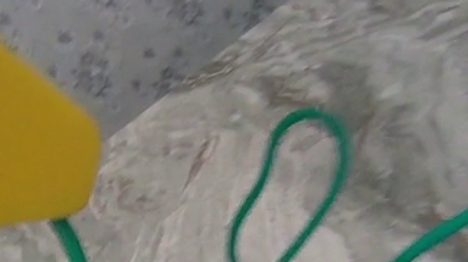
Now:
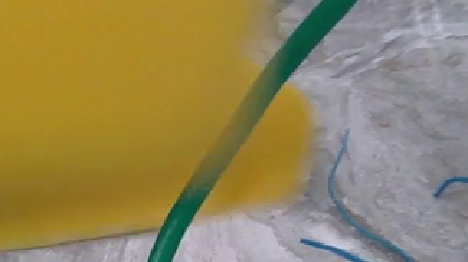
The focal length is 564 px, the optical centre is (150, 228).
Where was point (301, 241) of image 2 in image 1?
[381, 258]
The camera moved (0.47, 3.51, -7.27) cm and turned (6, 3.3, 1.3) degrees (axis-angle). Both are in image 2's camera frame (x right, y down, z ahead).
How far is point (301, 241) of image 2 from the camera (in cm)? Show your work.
Match in image 1: (381, 258)
Lens distortion: small
Corrected for the turn = (381, 258) rotated by (-6, -3.3, -1.3) degrees = (347, 312)
Shift in y = 312 - 241 = 71 px
Pixels from centre = 312 - 228 = 84 px
Depth = (focal length * move down - pixels from centre * move ahead) / shift = (564 * 3.51 - 84 * (-7.27)) / 71 = (1979.64 - (-610.68)) / 71 = 2590.32 / 71 = 36.5 cm
